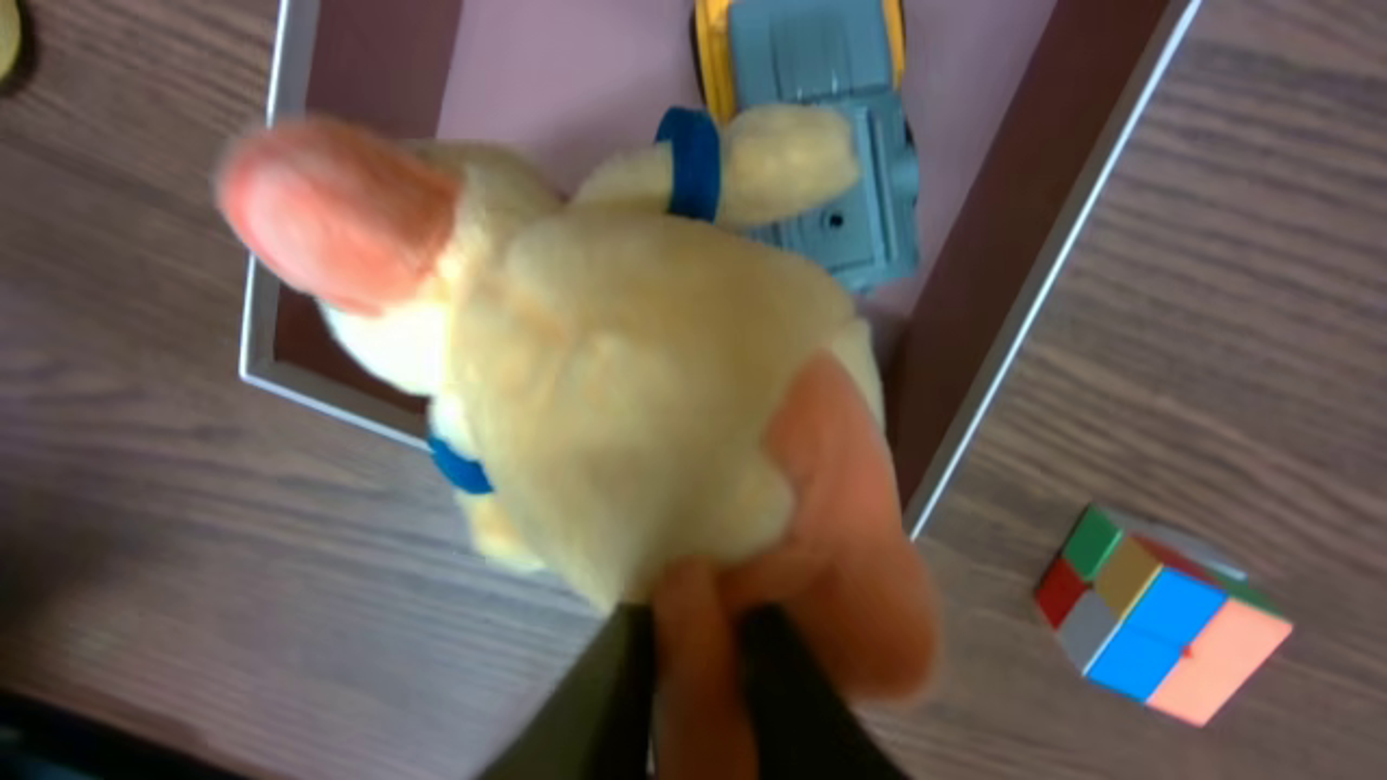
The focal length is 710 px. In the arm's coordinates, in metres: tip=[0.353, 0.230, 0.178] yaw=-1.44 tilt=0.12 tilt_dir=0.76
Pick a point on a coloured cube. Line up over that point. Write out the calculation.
Coloured cube: pixel (1162, 620)
Spot straight below the gripper: (685, 645)
Offset right in the picture ≈ 0.151 m
Offset up in the picture ≈ -0.086 m (as if seen from straight overhead; perspective puts the point's pixel above the landing spot)
Picture right, in the arm's axes = (cos(yaw), sin(yaw)) = (cos(-1.44), sin(-1.44)) = (0.130, -0.991)
Picture up, in the arm's axes = (-sin(yaw), cos(yaw)) = (0.991, 0.130)
Move = offset right × picture right + offset up × picture up = 0.151 × (0.130, -0.991) + (-0.086) × (0.991, 0.130) = (-0.066, -0.161) m
Goal = tip + move = (0.353, 0.230) + (-0.066, -0.161) = (0.287, 0.069) m
Distance to move = √((-0.066)² + (-0.161)²) = 0.174 m
Lined up to begin with (within 0.02 m)? 0.174 ≥ 0.02, so no
